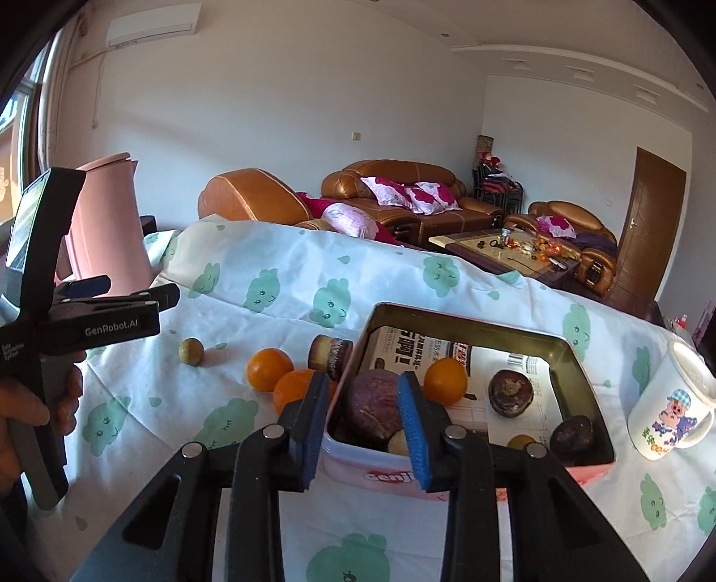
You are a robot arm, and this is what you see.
### Please report the distance between the lens and the spot at pixel x=543, y=202.
about 3.06 metres

### Work out how much farther the spot at pixel x=206, y=134 lies from the camera than the spot at pixel x=267, y=212 does.
about 0.53 metres

### The spot at pixel x=590, y=226 and the spot at pixel x=482, y=185: which is further from the camera?
the spot at pixel x=482, y=185

### If you measured straight from the spot at pixel x=482, y=185 to the spot at pixel x=206, y=134 with a ruler, what would you get?
about 3.55 metres

### What's the depth to the spot at pixel x=185, y=122?
about 1.46 metres

### how far between the spot at pixel x=185, y=122 and the spot at pixel x=590, y=226
about 4.46 metres

### From the viewpoint of this shot, is the spot at pixel x=271, y=134 under 1 metre away?
no

